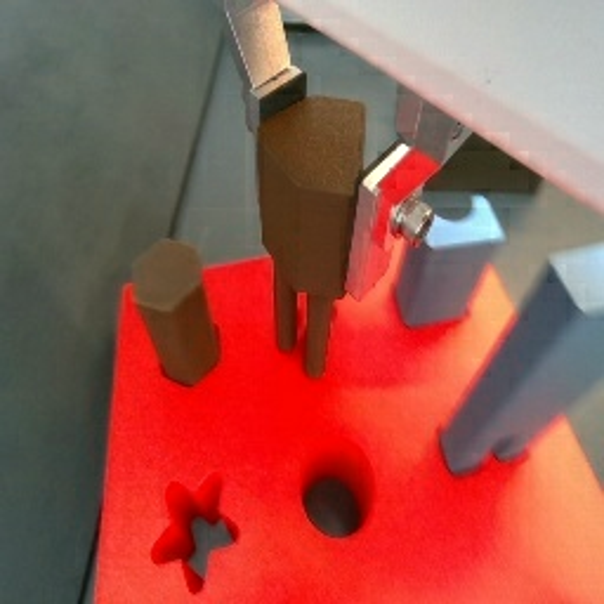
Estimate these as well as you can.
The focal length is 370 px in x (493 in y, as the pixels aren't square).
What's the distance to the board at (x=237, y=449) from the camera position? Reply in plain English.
0.182 m.
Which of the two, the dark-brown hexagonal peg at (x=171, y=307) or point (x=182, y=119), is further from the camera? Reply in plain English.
I'd go with point (x=182, y=119).
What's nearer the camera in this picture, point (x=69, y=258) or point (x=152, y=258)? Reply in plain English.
Point (x=152, y=258) is in front.
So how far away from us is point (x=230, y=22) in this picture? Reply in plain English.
Close to 0.118 m.
